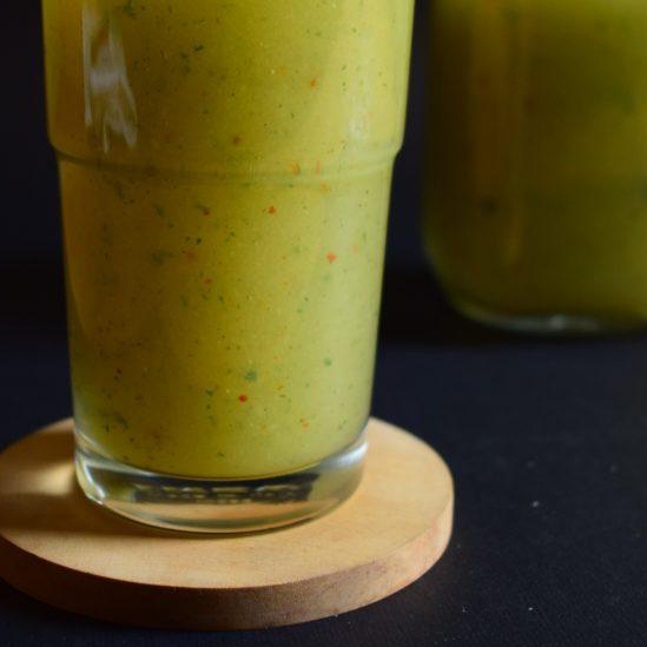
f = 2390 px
For this image, determine the depth of the tall drinking glass located at (223,124). Reply in plain English. Looks like 460 millimetres.
How far does the camera sit from the glass base located at (218,492)? Reply in plain English. 478 millimetres.
Looking at this photo, what's the depth of the mason jar located at (598,77)? Reply in plain English. Maybe 608 millimetres.
Camera-to-spot at pixel (486,123) range? Reply in plain English. I'd say 619 millimetres.
If I'm looking through this camera, how far away is the spot at pixel (559,53)? Reply in plain English. Somewhere near 608 millimetres.
